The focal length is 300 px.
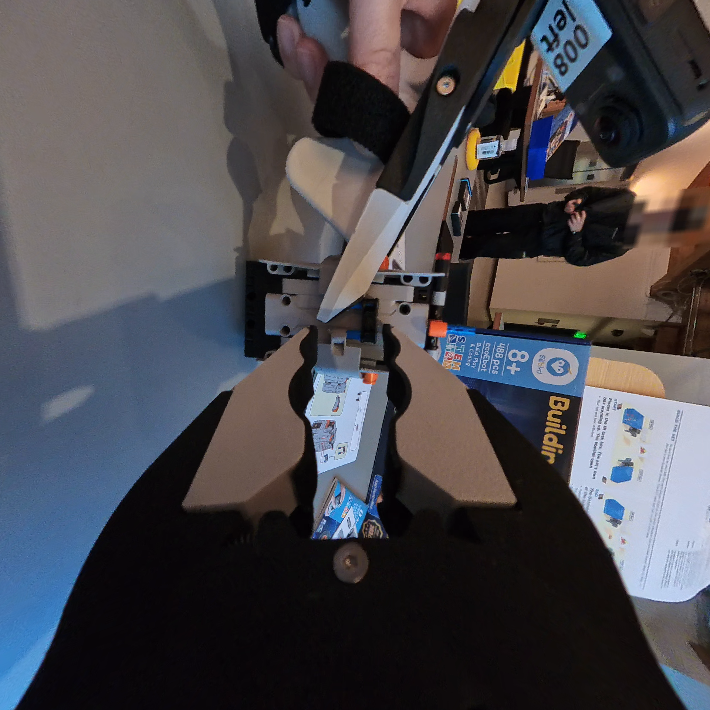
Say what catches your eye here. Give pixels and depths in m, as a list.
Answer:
- assembly (280,307): 0.164 m

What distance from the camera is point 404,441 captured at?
3.02 inches

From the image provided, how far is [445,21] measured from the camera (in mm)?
130

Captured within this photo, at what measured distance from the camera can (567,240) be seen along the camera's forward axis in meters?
2.27

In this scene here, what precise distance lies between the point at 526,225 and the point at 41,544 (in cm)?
299.0

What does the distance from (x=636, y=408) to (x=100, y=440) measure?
0.58 meters

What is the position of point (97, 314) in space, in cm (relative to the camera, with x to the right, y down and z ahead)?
(-10.7, -1.7, 12.4)

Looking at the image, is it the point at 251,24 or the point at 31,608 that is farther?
the point at 251,24

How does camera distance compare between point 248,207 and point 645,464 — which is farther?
point 645,464

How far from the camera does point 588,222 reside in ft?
7.04

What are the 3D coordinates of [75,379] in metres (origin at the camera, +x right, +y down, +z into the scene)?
(-0.114, 0.010, 0.121)

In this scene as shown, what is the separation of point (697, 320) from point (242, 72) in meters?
7.18

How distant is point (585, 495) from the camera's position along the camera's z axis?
0.43 metres

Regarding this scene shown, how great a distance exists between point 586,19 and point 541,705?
0.671 feet

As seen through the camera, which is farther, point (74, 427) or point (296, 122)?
point (296, 122)

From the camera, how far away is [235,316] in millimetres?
184

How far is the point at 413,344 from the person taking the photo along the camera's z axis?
0.12m

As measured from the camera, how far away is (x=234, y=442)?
76 mm
